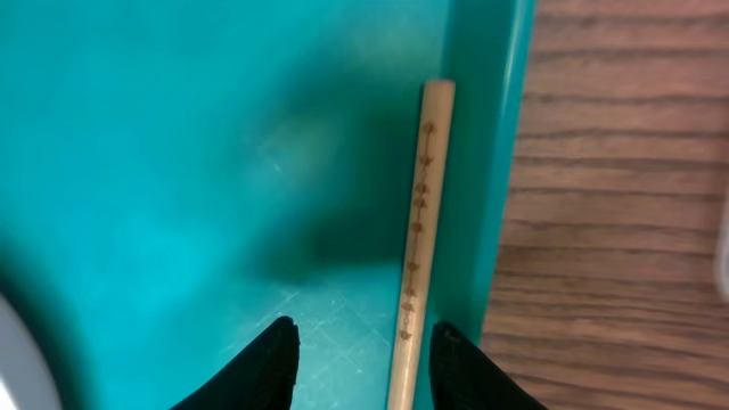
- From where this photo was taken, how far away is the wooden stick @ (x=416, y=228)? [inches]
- 4.1 inches or so.
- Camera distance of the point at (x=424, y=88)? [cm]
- About 9.7 centimeters.
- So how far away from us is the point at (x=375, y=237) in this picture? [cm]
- It's about 10.9 centimeters away.
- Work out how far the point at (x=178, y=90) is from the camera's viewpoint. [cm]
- I'd say 10.2 centimeters.
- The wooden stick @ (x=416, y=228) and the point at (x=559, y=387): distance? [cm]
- Just about 7.6 centimeters.
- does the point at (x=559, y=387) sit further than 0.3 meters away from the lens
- no
